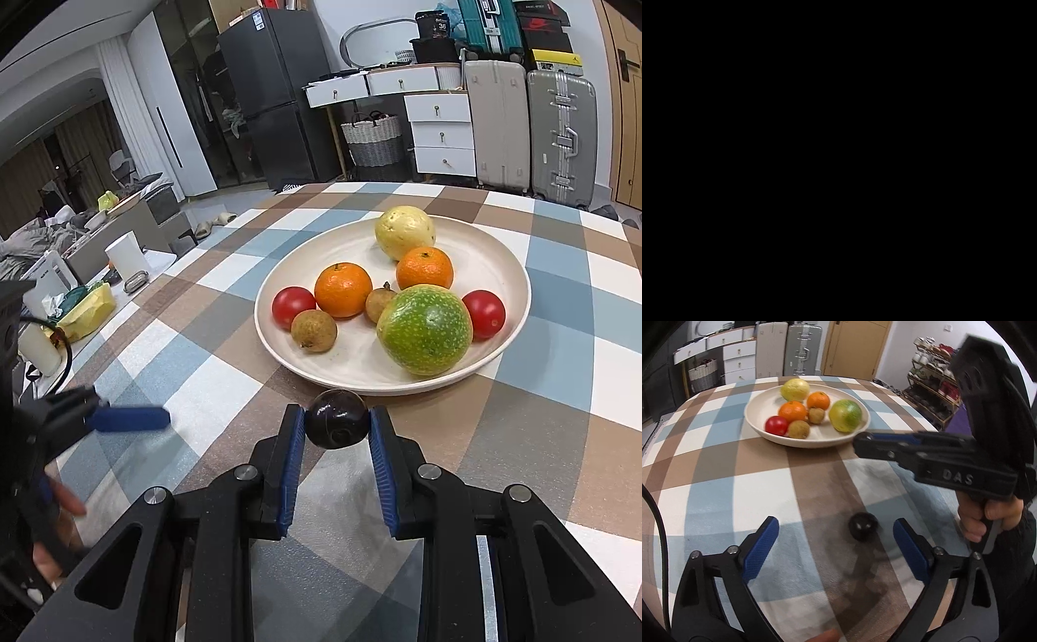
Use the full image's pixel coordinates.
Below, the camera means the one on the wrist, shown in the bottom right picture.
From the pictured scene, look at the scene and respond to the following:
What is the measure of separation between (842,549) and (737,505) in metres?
0.119

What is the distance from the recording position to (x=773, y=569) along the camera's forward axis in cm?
10.9

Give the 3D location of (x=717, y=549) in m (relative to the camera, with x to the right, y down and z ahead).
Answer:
(-0.117, 0.072, 0.102)

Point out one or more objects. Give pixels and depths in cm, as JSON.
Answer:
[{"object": "tablecloth", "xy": [716, 499], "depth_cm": 13.4}]

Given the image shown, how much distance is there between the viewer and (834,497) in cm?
17.1

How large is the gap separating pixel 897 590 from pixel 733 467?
0.240 meters

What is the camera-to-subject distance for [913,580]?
0.400 ft

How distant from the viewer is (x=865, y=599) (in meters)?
0.106

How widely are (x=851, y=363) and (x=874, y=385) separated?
6.378 feet

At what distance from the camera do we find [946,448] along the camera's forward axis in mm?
102

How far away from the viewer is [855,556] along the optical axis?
133 mm

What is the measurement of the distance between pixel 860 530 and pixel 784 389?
10.66 inches

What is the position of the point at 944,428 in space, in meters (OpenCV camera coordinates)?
(1.182, -0.523, 1.268)

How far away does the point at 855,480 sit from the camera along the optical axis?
0.192 m

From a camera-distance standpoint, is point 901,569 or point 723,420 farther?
point 723,420

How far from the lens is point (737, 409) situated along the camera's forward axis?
24.7 cm

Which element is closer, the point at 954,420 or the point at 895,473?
the point at 895,473
